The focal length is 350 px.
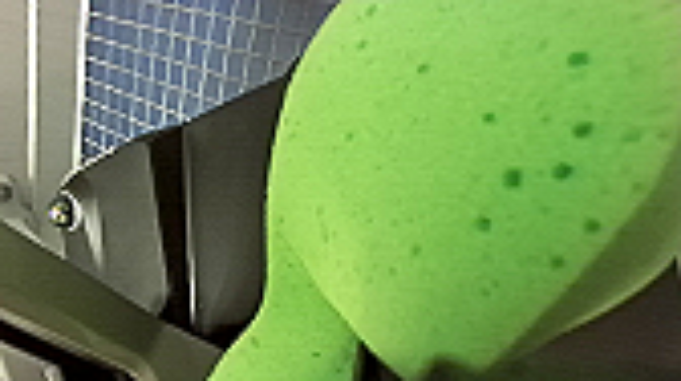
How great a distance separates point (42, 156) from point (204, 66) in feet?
1.782

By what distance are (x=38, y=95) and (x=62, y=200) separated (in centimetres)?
54.8

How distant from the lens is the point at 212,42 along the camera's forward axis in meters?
0.666

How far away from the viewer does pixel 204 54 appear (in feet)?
2.227

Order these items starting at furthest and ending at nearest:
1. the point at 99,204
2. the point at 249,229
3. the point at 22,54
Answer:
the point at 22,54, the point at 99,204, the point at 249,229

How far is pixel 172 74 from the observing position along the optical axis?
0.729 metres

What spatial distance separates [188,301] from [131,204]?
13.5cm

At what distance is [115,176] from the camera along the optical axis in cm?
43.8

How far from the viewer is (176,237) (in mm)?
413

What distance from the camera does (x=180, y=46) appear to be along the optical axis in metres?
0.707

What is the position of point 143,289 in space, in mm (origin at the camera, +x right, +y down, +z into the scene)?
(-220, 113, 415)

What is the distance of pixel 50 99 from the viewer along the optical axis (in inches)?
33.61

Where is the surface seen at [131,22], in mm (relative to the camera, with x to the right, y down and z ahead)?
(-432, -372, 763)

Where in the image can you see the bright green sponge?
[456,172]

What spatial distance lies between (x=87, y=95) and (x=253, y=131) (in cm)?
75.5

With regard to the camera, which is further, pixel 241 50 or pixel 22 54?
pixel 22 54

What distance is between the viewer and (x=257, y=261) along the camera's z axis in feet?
1.199

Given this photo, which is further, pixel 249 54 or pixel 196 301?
pixel 249 54
